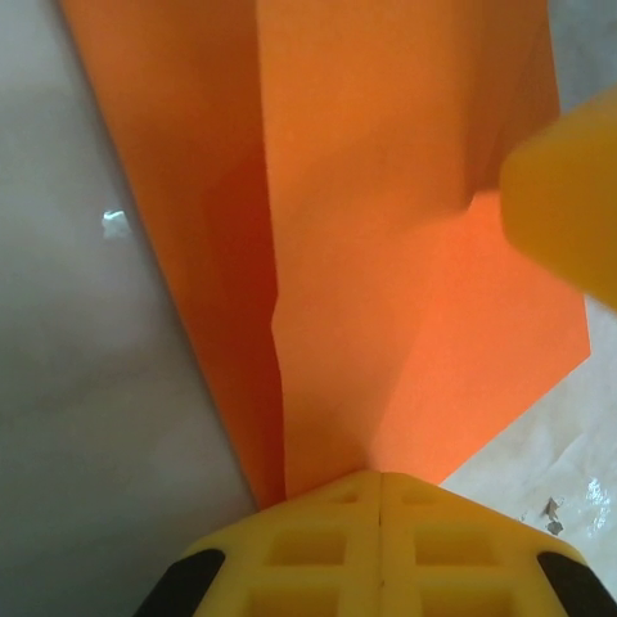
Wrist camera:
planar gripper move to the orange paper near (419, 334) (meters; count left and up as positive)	-0.007, +0.025
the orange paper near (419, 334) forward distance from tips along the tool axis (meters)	0.017
